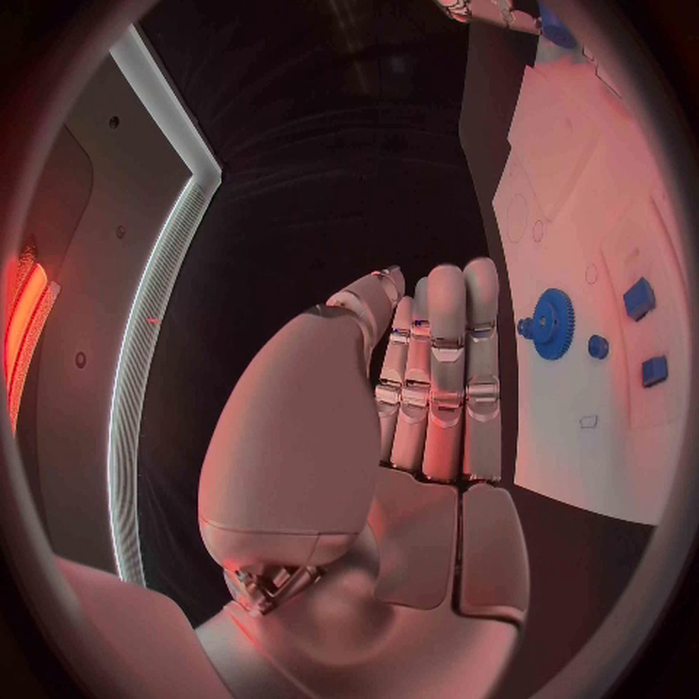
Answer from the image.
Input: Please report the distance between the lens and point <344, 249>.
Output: Estimated at 816 millimetres.
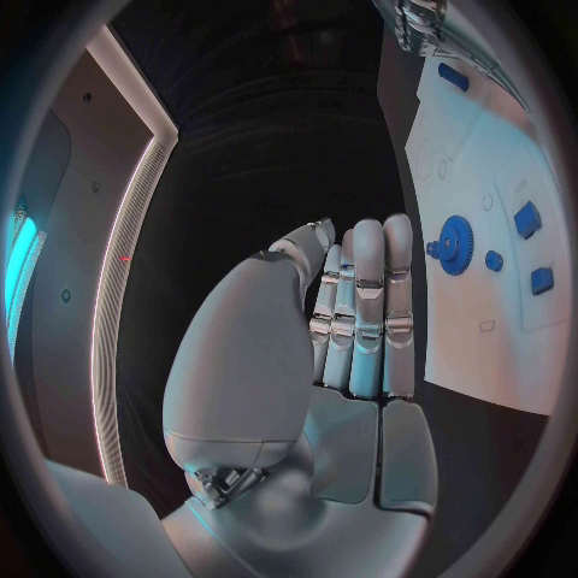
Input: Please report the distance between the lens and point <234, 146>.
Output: Estimated at 954 millimetres.
